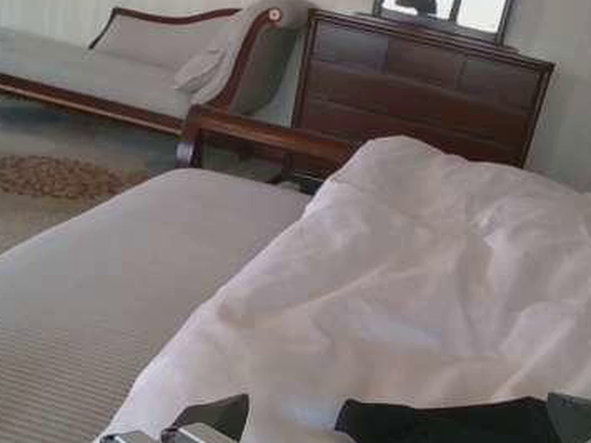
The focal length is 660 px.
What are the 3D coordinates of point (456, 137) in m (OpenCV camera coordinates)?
(0.777, -0.402, 3.115)

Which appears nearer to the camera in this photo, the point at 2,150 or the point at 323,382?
the point at 323,382

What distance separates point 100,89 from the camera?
315.8 cm

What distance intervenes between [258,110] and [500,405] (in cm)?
327.1

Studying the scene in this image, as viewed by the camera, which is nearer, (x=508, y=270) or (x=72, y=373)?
(x=72, y=373)

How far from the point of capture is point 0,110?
370.3 centimetres

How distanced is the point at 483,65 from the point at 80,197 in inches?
72.71

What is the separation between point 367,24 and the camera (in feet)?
10.129

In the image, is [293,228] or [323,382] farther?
[293,228]

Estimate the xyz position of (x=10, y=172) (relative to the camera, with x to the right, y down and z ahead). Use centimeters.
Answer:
(-115.3, -19.6, 282.5)

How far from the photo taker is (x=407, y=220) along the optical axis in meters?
1.020

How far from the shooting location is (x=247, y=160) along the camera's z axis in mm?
3668

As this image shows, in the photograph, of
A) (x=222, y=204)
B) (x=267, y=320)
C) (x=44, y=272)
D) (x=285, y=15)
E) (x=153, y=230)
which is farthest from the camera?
(x=285, y=15)

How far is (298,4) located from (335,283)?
2.548 m

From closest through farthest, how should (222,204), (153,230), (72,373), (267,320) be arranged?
(267,320)
(72,373)
(153,230)
(222,204)

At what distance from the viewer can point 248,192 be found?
5.401 feet

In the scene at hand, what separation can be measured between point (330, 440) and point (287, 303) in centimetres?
19.2

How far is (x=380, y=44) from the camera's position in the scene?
3096 millimetres

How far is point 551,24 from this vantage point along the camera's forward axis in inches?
131.16

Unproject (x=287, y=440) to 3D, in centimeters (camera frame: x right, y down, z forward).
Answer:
(-0.5, 15.2, 45.2)

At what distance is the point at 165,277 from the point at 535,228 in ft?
2.083

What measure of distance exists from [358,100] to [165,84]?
0.920 m

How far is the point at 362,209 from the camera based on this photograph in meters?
0.980
